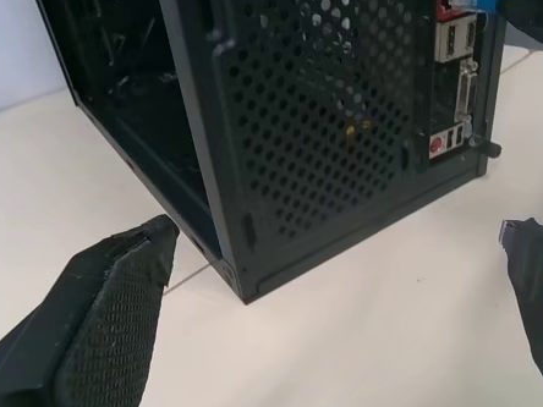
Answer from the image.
Give me the difference in range between pixel <96, 139> and pixel <197, 48>, the first being farther.
Options: 0.029 meters | 0.123 meters | 0.255 meters | 0.059 meters
Answer: 0.255 meters
Give me the difference in range between pixel <66, 109> and pixel <91, 292>, the first being farther.
Options: 0.234 meters | 0.437 meters | 0.067 meters | 0.126 meters
Answer: 0.437 meters
In three-dimensional space, how far apart are pixel <531, 61> and pixel <197, 48>?
Options: 0.122 meters | 0.403 meters | 0.221 meters
Answer: 0.403 meters
Pixel <394, 285> nearer to the lens than pixel <531, 61>?
Options: Yes | No
Answer: Yes
